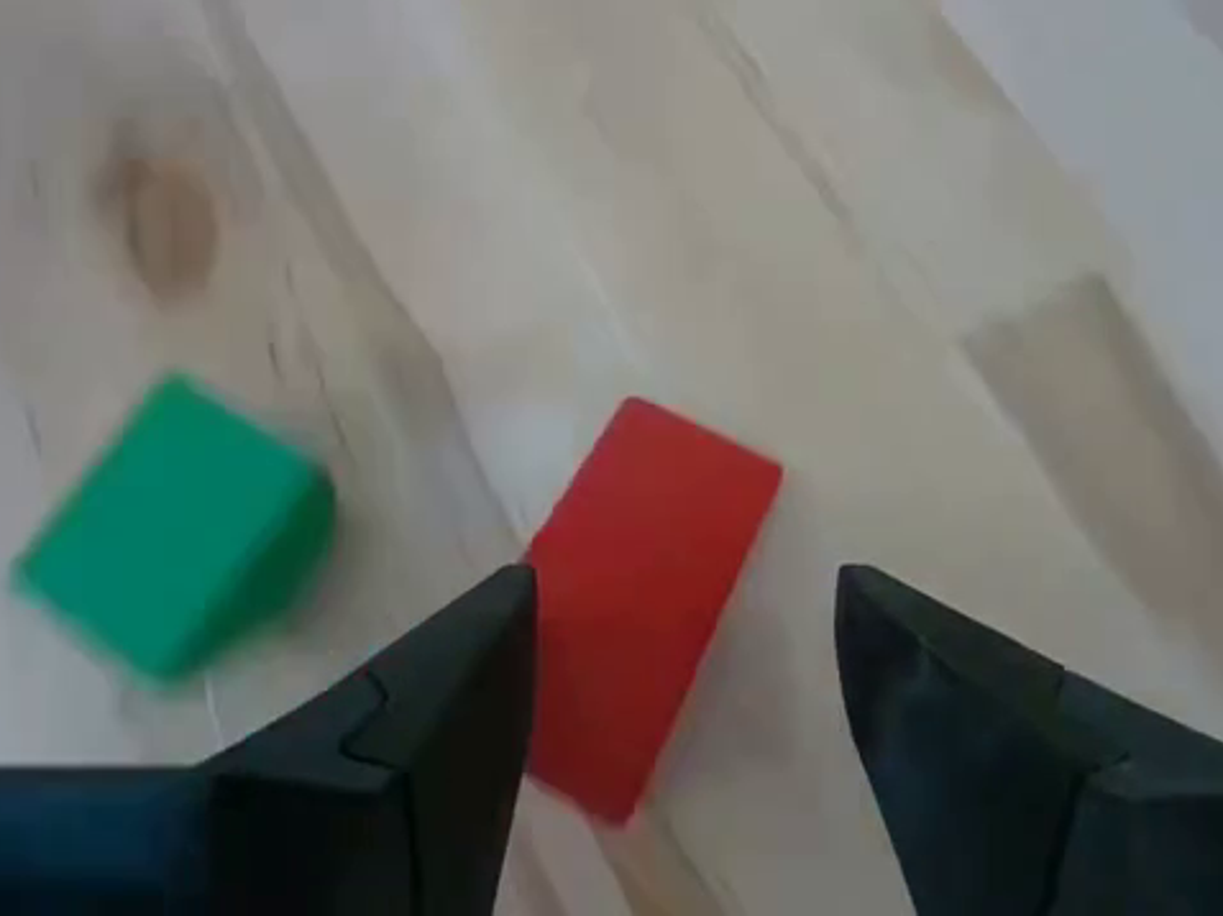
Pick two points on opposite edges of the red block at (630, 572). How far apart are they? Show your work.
Actual size ≈ 6.0 cm
Edge pixels: (539, 781), (695, 425)
Size in pixels = √((695 − 539)² + (781 − 425)²) = 389 px
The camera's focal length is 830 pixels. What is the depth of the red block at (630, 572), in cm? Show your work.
Distance = focal length × actual size / size in pixels = 830 × 6.0 / 389 = 12.8 cm
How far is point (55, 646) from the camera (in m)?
0.131
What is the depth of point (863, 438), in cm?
14.1
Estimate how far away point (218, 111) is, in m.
0.160
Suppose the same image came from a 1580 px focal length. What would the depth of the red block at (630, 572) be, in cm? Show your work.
Distance = focal length × actual size / size in pixels = 1580 × 6.0 / 389 = 24.4 cm
